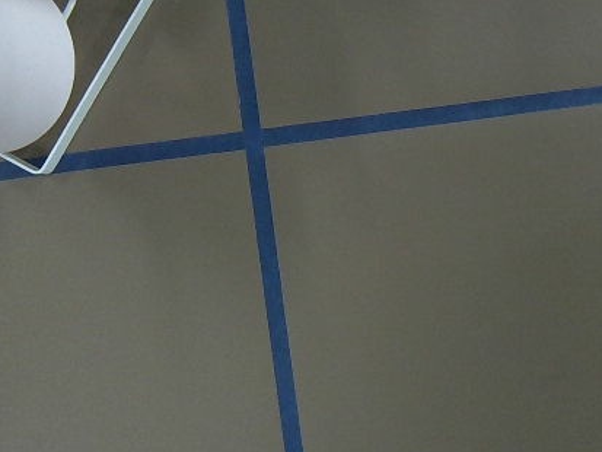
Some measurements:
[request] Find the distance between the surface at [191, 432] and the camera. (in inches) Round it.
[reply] 15in
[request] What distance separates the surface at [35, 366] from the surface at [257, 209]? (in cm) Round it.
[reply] 15cm
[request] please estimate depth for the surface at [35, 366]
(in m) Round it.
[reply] 0.38m
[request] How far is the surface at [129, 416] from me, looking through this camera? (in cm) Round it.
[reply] 38cm
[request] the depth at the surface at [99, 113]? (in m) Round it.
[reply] 0.37m
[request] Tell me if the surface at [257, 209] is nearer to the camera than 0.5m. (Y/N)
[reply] Y
